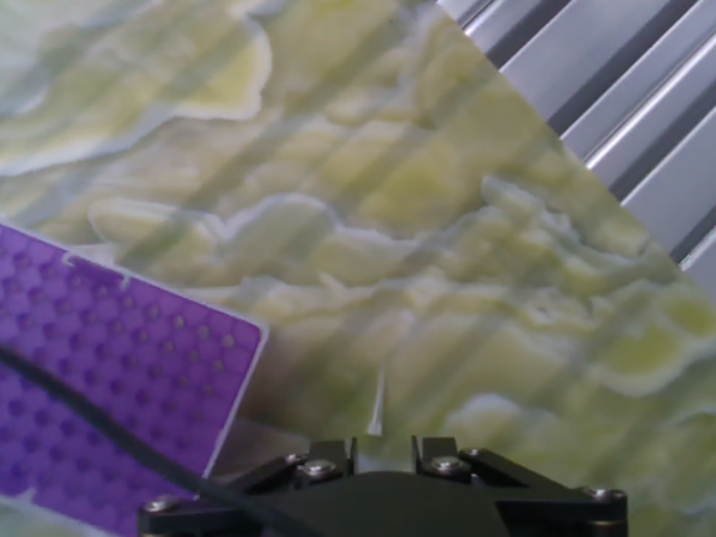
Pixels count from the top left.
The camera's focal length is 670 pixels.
Question: Range to the point at (193, 200), in centimeters?
Answer: 28.0 centimeters

Question: Range to the point at (597, 254), in centimeters?
Answer: 29.1 centimeters

Question: Range to the point at (249, 121), in centimeters?
Answer: 28.3 centimeters

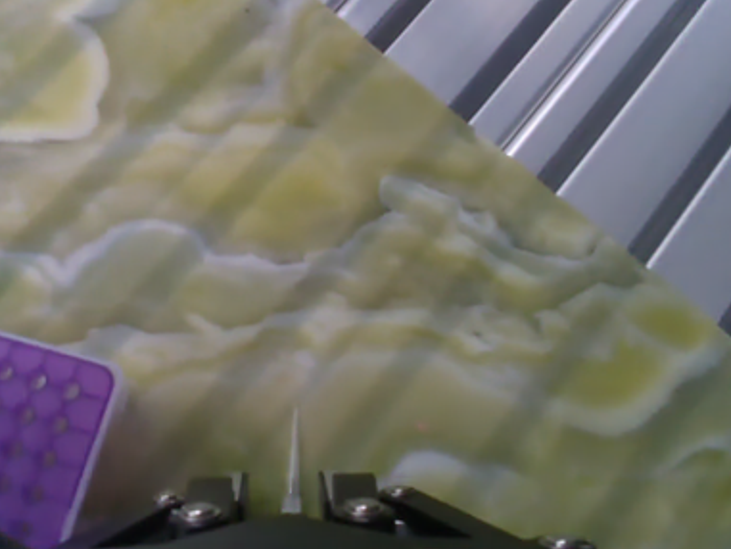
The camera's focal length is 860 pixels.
Question: Range to the point at (413, 156), in centimeters?
Answer: 30.6 centimeters

Question: Range to the point at (202, 194), in centimeters?
Answer: 28.8 centimeters

Question: Range to the point at (707, 548), in centimeters?
Answer: 29.5 centimeters

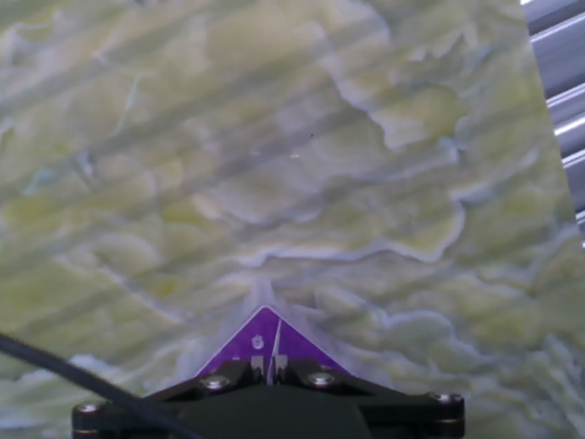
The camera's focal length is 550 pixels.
Question: Range to the point at (129, 182), in centimeters?
Answer: 31.2 centimeters

Question: Range to the point at (583, 128), in centimeters?
Answer: 33.7 centimeters

Question: Range to the point at (161, 272), in centimeters?
Answer: 33.1 centimeters

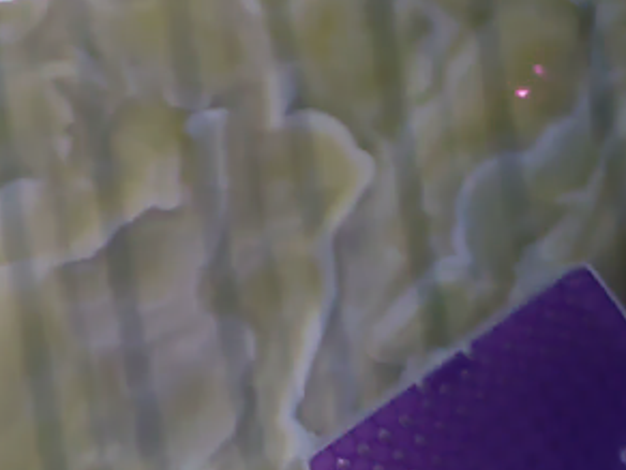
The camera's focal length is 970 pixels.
Question: Range to the point at (35, 359), in centimeters?
Answer: 37.6 centimeters

Question: Range to the point at (446, 460), in centimeters?
Answer: 34.3 centimeters

Question: Range to the point at (245, 383), in centimeters?
Answer: 38.2 centimeters

